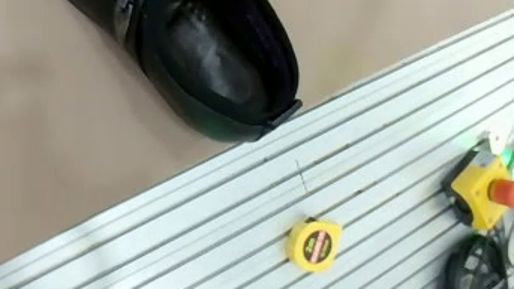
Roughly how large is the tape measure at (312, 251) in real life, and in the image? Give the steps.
Physical size ≈ 6.1 cm
Endpoints: (310, 273), (315, 221)
Size in pixels = √((315 - 310)² + (273 - 221)²) = 52 px
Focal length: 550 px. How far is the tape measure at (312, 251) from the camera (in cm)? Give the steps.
Depth = focal length × physical size / size in pixels = 550 × 6.1 / 52 = 64.5 cm
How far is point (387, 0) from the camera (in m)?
0.444
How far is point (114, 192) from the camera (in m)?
0.389
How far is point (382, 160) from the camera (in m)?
0.646
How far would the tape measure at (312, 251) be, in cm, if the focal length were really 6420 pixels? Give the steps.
Depth = focal length × physical size / size in pixels = 6420 × 6.1 / 52 = 753.1 cm
